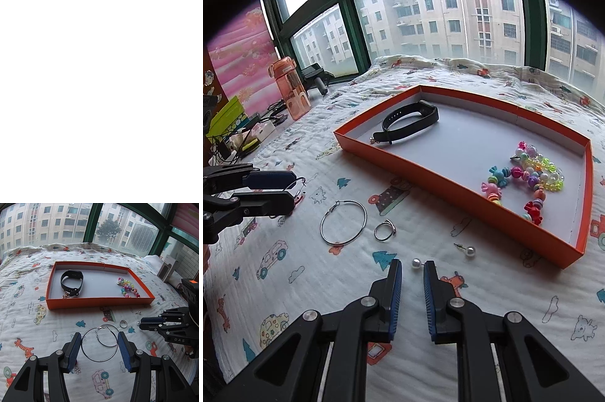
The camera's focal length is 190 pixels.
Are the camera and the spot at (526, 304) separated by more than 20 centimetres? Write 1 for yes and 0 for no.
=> 0
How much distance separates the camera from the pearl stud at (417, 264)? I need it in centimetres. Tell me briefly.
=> Roughly 13.2 centimetres from the viewpoint.
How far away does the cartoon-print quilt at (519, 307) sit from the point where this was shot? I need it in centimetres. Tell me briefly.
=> Close to 9.6 centimetres.
